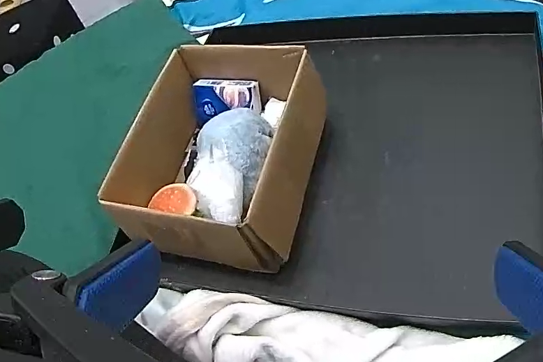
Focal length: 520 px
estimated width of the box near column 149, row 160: 17.8 centimeters
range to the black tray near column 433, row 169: 49.3 centimeters
